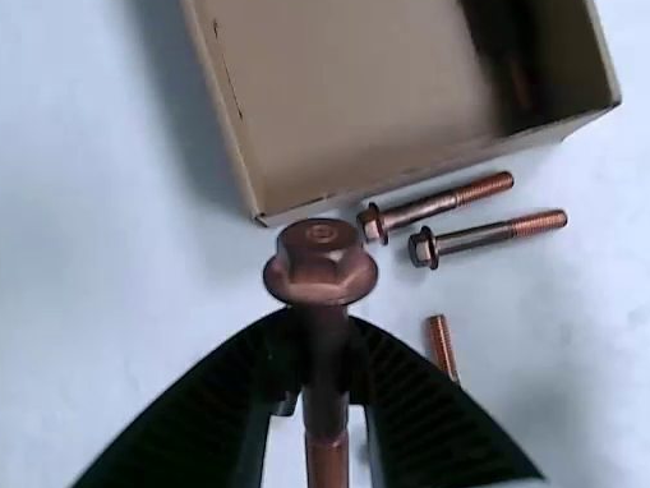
Need depth of the counter located at x=54, y=274 from the camera.
a: 26 centimetres b: 54 centimetres
a
Need depth of the copper-coloured bolt located at x=321, y=263 from the camera.
a: 11 centimetres b: 19 centimetres
a
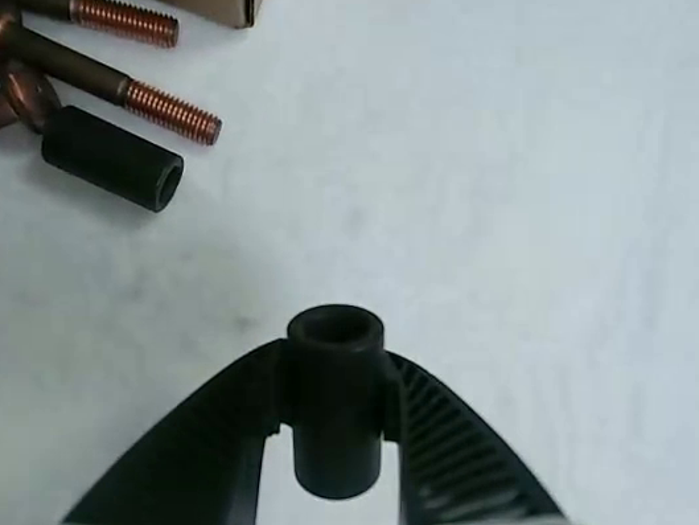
Need depth of pixel x=642, y=322 from the camera.
a: 34 centimetres b: 11 centimetres c: 19 centimetres d: 60 centimetres
c
Need depth of pixel x=301, y=243 from the camera.
a: 9 centimetres b: 18 centimetres
b
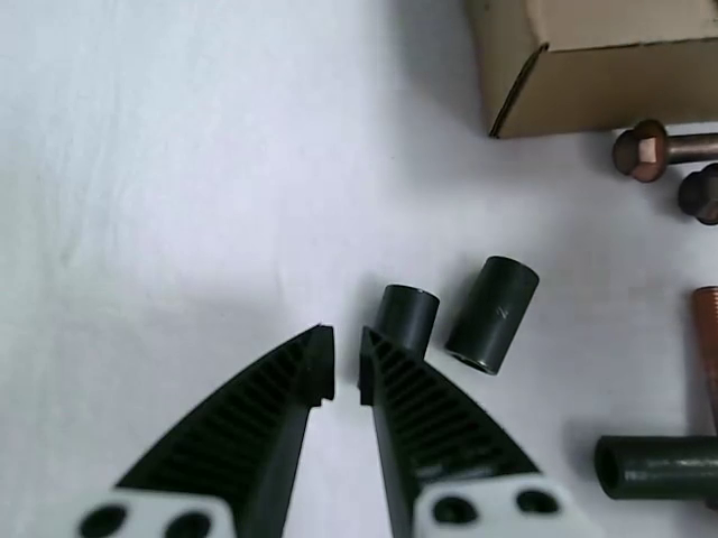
Need depth of pixel x=156, y=39 from the camera.
a: 12 centimetres b: 19 centimetres c: 8 centimetres d: 5 centimetres
b
Need depth of pixel x=193, y=327 from the camera.
a: 17 centimetres b: 9 centimetres
a
